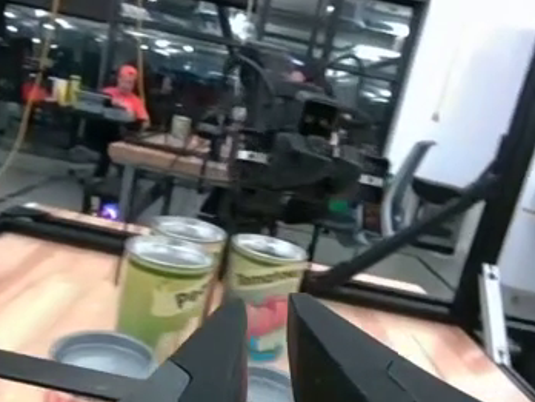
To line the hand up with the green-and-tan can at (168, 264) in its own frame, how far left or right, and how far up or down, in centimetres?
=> Left: 4.5 cm, down: 8.4 cm
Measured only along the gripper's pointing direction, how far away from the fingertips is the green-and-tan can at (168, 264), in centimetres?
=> ~21.8 cm
